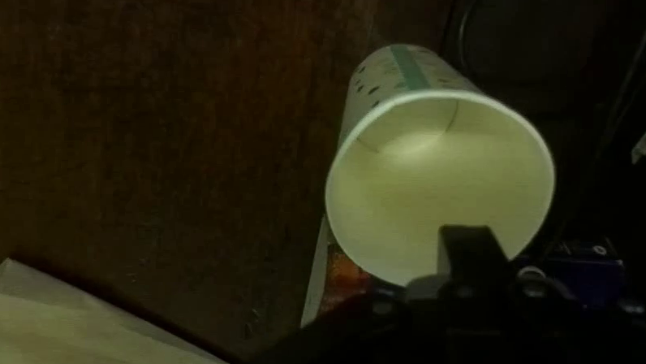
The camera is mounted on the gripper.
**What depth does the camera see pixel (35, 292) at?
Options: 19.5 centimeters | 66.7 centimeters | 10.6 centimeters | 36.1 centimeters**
36.1 centimeters

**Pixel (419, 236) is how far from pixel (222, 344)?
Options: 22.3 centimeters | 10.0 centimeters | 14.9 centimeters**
22.3 centimeters

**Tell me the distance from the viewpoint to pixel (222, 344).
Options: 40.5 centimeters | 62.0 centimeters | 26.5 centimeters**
40.5 centimeters

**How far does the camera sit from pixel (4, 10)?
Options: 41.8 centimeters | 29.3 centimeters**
29.3 centimeters

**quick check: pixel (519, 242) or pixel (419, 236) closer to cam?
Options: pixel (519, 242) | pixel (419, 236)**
pixel (519, 242)

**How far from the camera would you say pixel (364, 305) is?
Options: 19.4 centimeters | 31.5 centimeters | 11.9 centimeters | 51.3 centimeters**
11.9 centimeters

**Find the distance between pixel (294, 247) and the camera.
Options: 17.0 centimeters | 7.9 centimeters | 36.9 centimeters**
36.9 centimeters

